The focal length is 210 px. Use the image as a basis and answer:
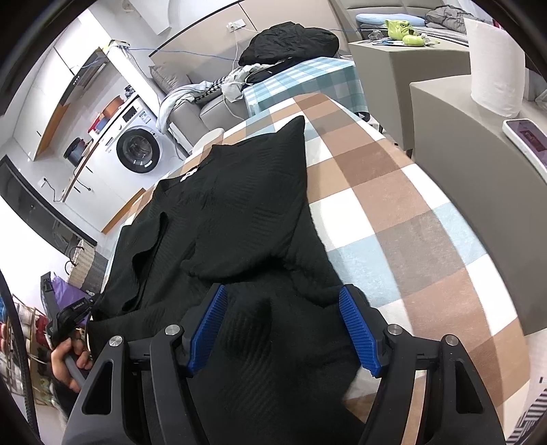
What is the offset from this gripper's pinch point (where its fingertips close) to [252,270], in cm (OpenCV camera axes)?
(-3.0, -0.2, 7.1)

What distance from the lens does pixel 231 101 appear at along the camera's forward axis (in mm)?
1368

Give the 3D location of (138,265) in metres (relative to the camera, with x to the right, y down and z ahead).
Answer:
(-0.273, 0.056, 0.328)

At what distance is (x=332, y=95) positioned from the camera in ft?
2.92

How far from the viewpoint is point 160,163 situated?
190.0cm

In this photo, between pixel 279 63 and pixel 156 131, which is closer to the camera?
pixel 279 63

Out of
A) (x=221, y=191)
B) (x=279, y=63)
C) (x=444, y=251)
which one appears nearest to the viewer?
(x=444, y=251)

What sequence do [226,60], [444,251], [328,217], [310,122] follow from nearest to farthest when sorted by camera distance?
[444,251] → [328,217] → [310,122] → [226,60]

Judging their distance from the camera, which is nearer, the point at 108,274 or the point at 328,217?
the point at 328,217

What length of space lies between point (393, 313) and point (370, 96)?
0.94 metres

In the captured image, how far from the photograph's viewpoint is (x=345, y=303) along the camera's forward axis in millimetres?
103

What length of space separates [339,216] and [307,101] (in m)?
0.36

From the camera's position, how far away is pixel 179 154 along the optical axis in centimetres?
191.2

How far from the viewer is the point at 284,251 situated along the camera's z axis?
19.2cm

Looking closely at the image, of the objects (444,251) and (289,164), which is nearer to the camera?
(444,251)

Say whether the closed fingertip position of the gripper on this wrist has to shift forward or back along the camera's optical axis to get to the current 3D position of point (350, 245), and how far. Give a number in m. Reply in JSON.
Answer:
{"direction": "forward", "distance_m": 0.063}

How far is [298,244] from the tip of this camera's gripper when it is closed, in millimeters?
69

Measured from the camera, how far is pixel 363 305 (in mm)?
90

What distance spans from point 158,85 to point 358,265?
2284 millimetres

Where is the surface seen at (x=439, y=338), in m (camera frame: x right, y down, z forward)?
(0.122, 0.079, 0.111)

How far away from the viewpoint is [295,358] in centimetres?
12.6

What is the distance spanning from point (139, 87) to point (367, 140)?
2.15 metres

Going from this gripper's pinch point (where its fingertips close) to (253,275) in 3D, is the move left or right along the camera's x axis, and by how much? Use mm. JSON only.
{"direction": "left", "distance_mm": 29}

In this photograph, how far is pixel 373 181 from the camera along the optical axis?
219 mm

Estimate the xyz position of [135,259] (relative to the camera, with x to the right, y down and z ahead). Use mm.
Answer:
(-275, 46, 320)

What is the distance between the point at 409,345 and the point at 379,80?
819mm

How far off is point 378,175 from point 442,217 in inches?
3.65
